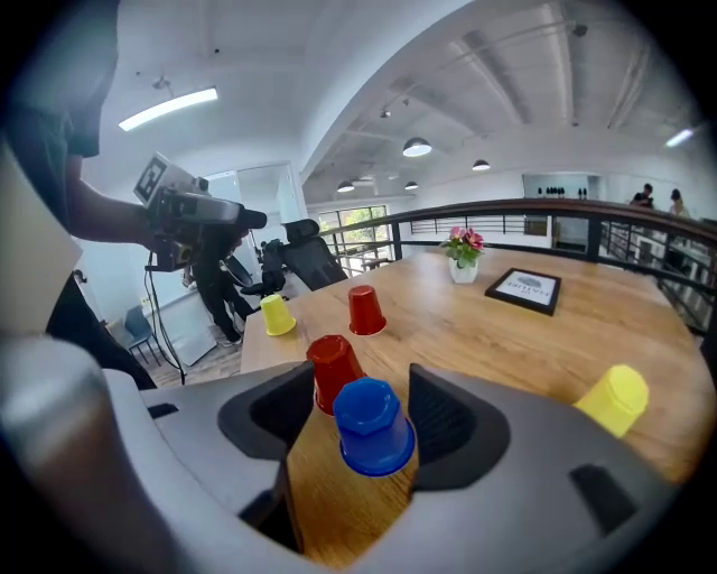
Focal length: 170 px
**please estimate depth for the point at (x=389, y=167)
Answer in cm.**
532 centimeters

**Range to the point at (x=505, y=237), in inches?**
168 inches

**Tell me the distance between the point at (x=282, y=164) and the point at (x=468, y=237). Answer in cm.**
328 centimeters

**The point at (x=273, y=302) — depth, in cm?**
34 centimeters

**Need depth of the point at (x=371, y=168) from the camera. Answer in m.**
5.23 meters

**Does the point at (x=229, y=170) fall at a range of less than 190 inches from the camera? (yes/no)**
yes

